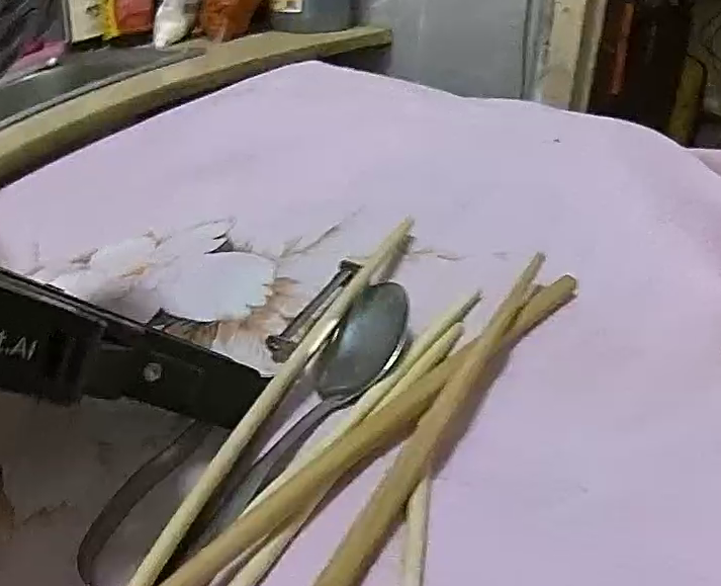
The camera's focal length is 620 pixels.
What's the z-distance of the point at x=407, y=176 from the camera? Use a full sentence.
The point at x=407, y=176 lies at roughly 31.9 cm from the camera.
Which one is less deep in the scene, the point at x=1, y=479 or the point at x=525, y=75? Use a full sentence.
When the point at x=1, y=479 and the point at x=525, y=75 are compared by distance to the camera, the closer is the point at x=1, y=479.
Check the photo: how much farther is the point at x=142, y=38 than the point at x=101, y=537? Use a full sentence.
Compared with the point at x=101, y=537, the point at x=142, y=38 is farther from the lens by 66.6 cm.
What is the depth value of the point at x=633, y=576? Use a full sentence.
The camera depth at the point at x=633, y=576 is 12.5 cm.
